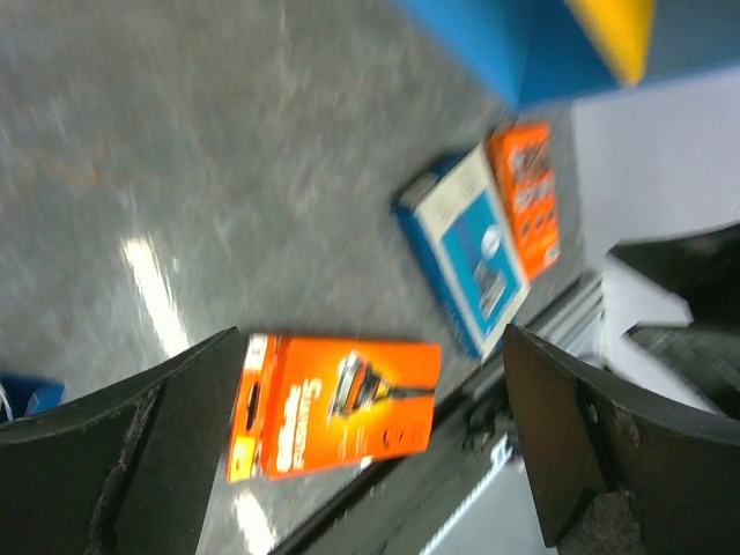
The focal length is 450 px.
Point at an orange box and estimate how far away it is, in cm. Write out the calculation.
Position in the image: (322, 404)
Endpoints: (331, 467), (338, 339)
Size in the image = sqrt((338 - 331)^2 + (467 - 339)^2) = 128 px
Actual size: about 10.2 cm
Depth = focal length * actual size / size in the image = 450 * 10.2 / 128 = 35.9 cm
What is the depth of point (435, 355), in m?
0.434
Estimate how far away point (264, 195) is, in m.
0.325
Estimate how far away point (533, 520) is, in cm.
65.8
